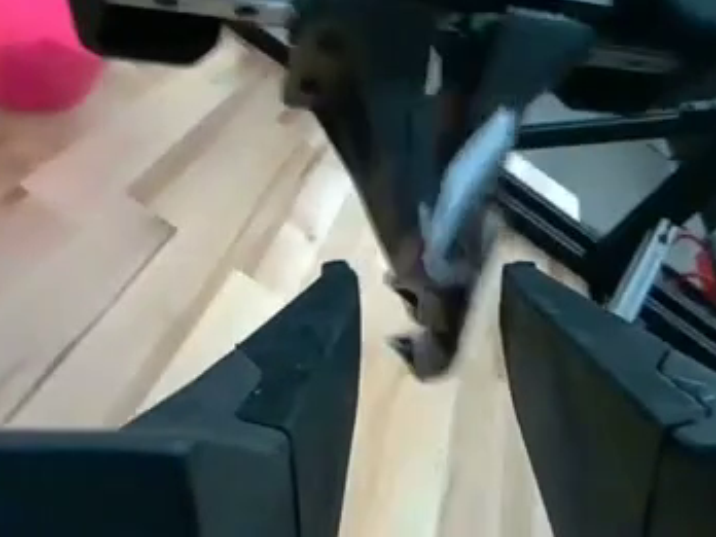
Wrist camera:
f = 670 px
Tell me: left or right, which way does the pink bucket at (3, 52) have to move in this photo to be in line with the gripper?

right

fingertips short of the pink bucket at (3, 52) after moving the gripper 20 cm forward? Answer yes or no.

yes

